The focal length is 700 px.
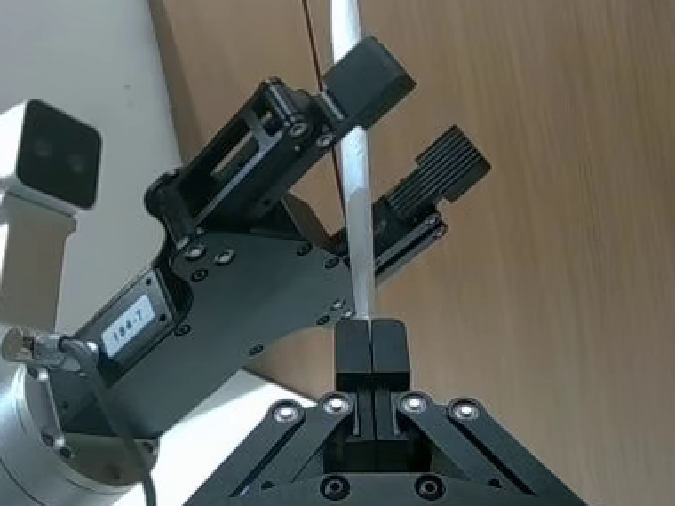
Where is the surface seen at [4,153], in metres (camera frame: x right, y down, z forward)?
(-0.136, -0.041, 0.279)

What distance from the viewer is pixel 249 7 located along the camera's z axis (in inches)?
26.01

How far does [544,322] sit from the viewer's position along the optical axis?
1.540 ft

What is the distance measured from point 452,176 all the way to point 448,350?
1.150 feet

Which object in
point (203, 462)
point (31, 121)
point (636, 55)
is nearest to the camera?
point (31, 121)

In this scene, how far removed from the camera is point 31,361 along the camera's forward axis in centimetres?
22.1

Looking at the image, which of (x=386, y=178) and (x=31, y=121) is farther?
(x=386, y=178)

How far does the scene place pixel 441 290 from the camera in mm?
547

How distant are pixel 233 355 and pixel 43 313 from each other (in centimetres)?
10.2

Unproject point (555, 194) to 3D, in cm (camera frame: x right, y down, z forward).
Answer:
(13.3, -3.6, 42.9)

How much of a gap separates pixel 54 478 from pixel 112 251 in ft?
2.219

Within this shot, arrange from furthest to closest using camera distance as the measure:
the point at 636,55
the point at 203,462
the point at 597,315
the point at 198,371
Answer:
the point at 203,462 → the point at 597,315 → the point at 636,55 → the point at 198,371

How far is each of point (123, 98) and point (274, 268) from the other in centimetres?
71.7

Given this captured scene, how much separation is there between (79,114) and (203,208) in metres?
0.706

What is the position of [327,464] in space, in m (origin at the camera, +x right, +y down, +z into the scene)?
(-0.002, 0.043, 0.147)

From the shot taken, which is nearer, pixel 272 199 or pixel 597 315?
pixel 272 199

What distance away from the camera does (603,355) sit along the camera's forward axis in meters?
0.437

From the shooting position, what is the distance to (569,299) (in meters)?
0.446

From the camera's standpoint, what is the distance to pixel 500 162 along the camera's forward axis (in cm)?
45.8

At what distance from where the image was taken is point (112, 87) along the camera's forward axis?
2.756 ft

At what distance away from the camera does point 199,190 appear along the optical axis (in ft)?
0.638

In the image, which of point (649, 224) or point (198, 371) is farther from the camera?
point (649, 224)

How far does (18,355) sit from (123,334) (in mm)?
36
